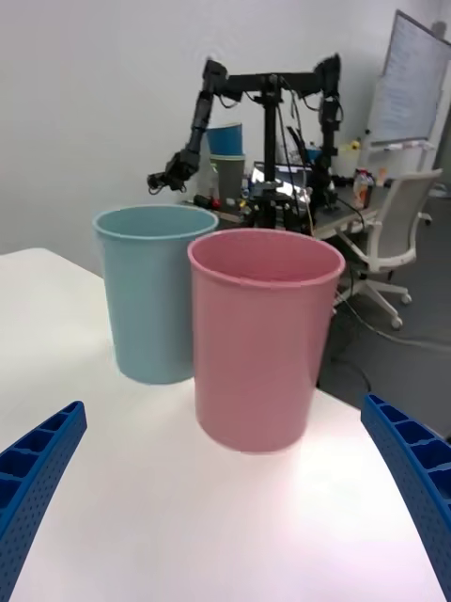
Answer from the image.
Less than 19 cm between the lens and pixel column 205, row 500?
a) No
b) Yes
a
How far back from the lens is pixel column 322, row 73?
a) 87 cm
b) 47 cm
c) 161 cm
a
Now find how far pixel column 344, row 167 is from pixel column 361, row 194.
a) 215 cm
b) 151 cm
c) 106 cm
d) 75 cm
d
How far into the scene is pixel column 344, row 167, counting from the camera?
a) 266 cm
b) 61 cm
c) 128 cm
a
